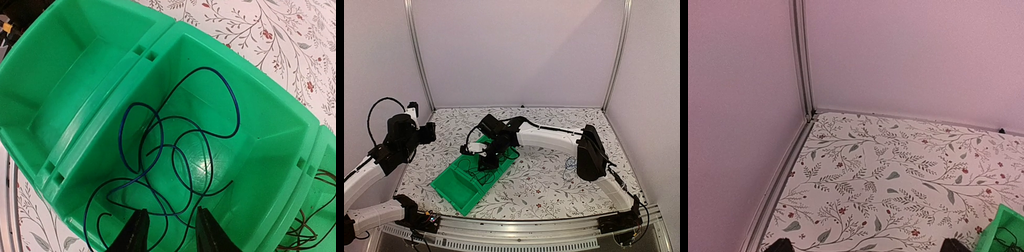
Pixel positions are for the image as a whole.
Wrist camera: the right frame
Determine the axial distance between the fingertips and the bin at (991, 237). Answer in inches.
4.2 in.
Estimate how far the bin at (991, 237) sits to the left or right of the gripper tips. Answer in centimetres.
Right 18.4 cm.
